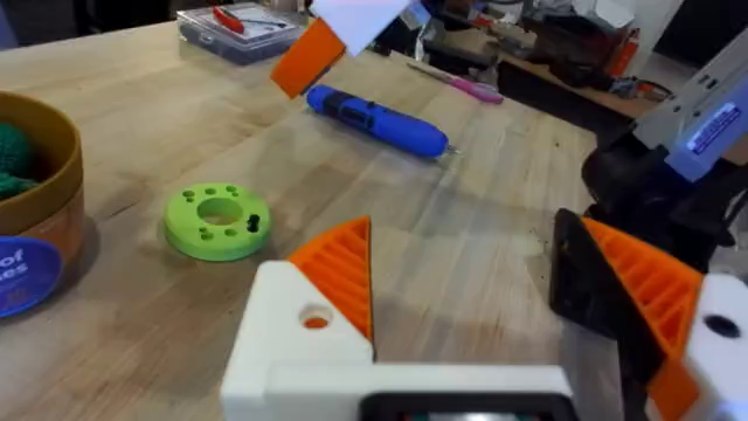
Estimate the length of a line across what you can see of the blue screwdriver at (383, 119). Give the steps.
True size ~ 4.1 cm
Endpoints: (377, 137), (388, 109)
Size in the image = sqrt((388 - 377)**2 + (137 - 109)**2) = 30 px
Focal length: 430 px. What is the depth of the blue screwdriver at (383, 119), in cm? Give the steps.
Distance from the camera = focal length * true size / size in the image = 430 * 4.1 / 30 = 58.8 cm
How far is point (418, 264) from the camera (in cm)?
42.1
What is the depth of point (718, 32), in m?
1.666
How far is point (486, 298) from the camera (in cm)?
41.1
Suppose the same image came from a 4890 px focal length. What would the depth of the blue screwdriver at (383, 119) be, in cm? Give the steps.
Distance from the camera = focal length * true size / size in the image = 4890 * 4.1 / 30 = 668.3 cm
